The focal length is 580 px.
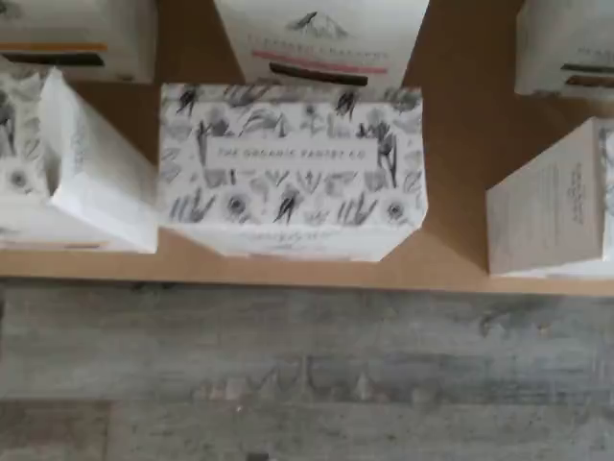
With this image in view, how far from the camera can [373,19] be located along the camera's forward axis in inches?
12.82

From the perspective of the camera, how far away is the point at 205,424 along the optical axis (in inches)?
19.25

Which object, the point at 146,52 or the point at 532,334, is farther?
the point at 532,334

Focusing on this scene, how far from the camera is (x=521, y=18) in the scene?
0.440 m

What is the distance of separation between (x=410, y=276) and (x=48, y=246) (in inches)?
10.16

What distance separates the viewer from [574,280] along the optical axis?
0.422m

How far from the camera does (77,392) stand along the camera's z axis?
49.3 cm

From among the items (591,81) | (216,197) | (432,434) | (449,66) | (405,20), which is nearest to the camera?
(216,197)

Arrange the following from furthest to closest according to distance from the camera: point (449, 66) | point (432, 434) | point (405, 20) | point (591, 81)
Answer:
1. point (432, 434)
2. point (449, 66)
3. point (591, 81)
4. point (405, 20)

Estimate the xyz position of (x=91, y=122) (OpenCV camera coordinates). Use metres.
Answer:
(-0.116, -0.061, 0.302)

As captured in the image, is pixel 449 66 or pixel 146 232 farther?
pixel 449 66

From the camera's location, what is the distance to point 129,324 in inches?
19.74

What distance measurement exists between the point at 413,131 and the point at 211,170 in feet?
0.300

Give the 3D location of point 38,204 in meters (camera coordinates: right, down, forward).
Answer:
(-0.126, -0.017, 0.266)

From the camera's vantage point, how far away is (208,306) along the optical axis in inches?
19.83

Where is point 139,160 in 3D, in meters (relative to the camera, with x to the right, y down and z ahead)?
(-0.119, -0.054, 0.394)

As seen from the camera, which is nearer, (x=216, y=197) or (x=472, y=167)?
(x=216, y=197)

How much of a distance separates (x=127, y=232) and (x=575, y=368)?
1.247ft

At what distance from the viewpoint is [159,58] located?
462mm

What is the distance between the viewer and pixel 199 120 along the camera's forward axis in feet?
0.860

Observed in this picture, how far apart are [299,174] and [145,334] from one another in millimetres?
301

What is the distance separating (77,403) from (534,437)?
1.264ft

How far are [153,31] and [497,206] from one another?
0.293 m
